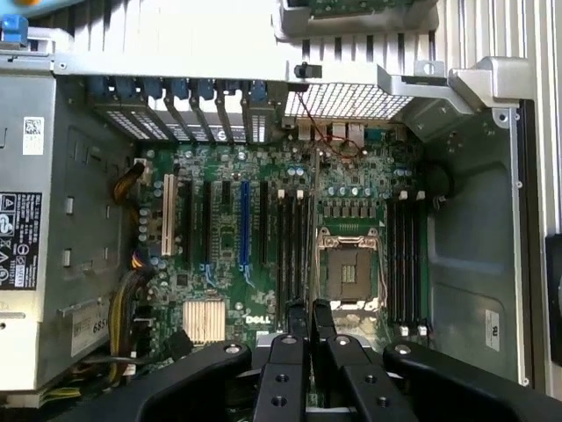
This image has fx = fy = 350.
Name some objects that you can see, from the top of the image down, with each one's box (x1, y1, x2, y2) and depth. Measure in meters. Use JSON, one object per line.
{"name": "black plastic object", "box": [294, 62, 322, 79], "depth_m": 0.244}
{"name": "grey metal power supply", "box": [0, 69, 131, 391], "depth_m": 0.245}
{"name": "green circuit board", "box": [137, 125, 422, 351], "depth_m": 0.383}
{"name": "black plastic object", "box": [423, 161, 456, 200], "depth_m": 0.365}
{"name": "black plastic object", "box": [182, 180, 194, 268], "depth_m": 0.373}
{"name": "black plastic object", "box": [201, 180, 213, 265], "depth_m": 0.376}
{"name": "black plastic object", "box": [259, 181, 270, 267], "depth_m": 0.379}
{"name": "black plastic object", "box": [276, 198, 288, 329], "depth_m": 0.379}
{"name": "black plastic object", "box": [165, 330, 194, 361], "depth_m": 0.320}
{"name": "black plastic object", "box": [253, 334, 308, 422], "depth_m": 0.088}
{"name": "black plastic object", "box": [383, 341, 562, 422], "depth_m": 0.088}
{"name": "black plastic object", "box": [54, 342, 251, 422], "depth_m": 0.095}

